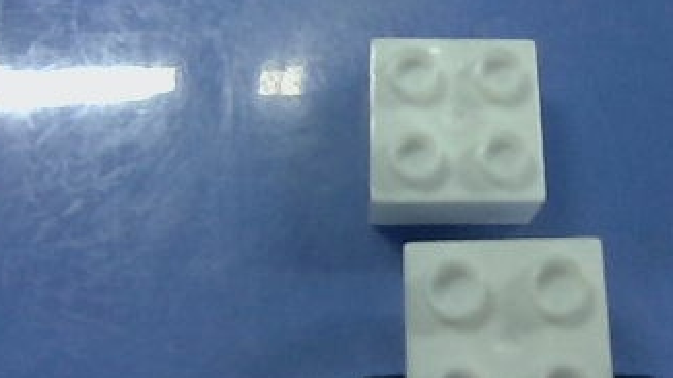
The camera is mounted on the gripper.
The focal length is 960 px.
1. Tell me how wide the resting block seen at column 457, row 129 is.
1.2 in.
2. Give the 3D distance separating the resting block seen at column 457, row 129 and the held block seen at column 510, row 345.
1.7 in.
